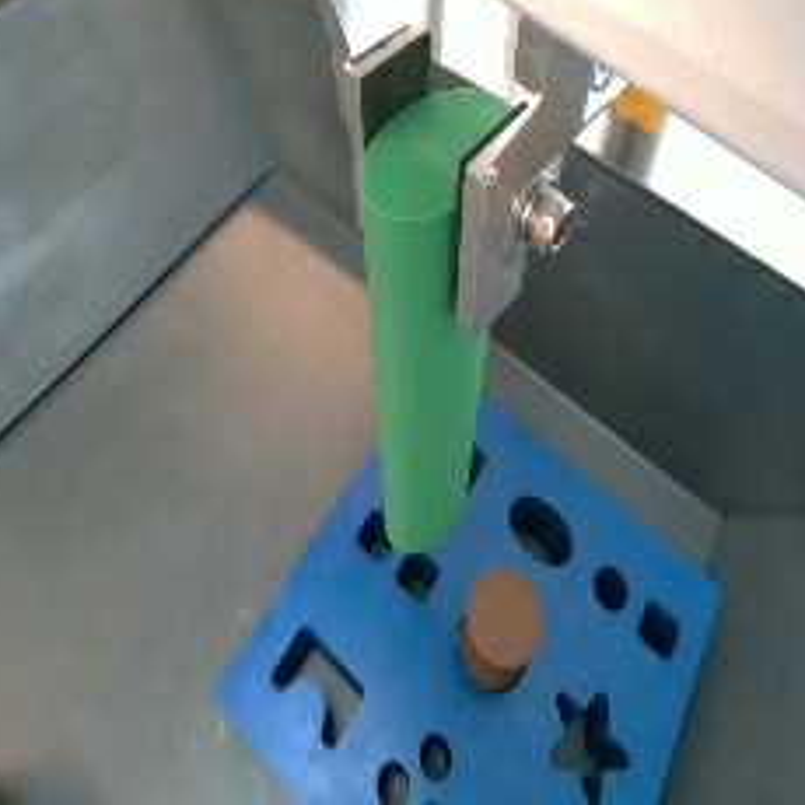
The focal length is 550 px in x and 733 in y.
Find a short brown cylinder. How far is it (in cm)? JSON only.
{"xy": [502, 621], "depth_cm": 29.2}
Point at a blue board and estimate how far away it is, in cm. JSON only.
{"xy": [596, 715], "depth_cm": 33.2}
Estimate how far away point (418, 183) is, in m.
0.126
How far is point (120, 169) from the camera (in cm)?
49.3
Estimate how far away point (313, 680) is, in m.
0.353
